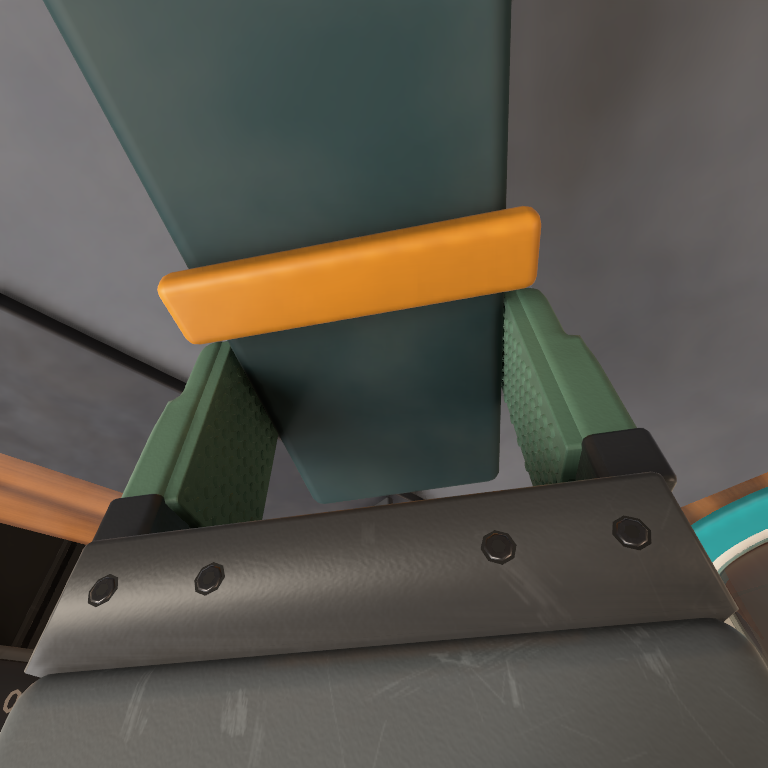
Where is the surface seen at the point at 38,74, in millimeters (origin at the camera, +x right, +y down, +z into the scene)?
(-116, -104, 143)

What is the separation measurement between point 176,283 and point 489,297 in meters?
0.073

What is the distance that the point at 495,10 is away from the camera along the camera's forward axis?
69mm

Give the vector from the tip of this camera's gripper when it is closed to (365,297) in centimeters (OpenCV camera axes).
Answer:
(-0.2, -1.4, -3.5)

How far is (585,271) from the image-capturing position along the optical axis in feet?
0.679

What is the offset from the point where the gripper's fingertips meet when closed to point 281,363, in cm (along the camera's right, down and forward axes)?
(-2.6, 0.0, -1.3)

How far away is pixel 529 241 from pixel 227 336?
72mm

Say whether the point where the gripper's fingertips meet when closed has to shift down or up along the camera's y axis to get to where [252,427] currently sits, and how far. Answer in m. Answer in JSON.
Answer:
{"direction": "down", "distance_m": 0.019}

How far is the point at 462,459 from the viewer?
0.502 feet

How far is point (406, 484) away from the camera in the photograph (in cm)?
16.2

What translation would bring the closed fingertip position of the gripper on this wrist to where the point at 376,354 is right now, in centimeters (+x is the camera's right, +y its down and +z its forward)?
(0.0, -0.2, -1.4)

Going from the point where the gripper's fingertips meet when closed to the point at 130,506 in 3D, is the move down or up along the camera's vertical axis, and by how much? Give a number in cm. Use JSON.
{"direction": "down", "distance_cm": 3.0}

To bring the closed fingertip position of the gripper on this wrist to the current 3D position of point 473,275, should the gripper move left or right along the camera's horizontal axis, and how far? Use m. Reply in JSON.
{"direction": "right", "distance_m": 0.022}

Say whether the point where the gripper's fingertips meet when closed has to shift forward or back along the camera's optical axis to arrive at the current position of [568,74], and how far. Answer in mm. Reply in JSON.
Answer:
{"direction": "forward", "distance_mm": 20}

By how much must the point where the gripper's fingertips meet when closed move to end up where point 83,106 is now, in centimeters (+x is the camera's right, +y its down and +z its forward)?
(-10.4, -9.2, 1.9)

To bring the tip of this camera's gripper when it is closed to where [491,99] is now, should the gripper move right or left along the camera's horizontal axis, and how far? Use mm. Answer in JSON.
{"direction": "right", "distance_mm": 22}

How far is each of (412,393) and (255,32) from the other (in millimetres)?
89

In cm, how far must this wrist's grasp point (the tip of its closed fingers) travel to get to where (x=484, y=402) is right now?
3.5

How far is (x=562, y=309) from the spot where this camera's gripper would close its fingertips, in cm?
13.5

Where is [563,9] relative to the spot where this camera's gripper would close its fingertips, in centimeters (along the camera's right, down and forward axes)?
(6.1, -11.6, 0.8)
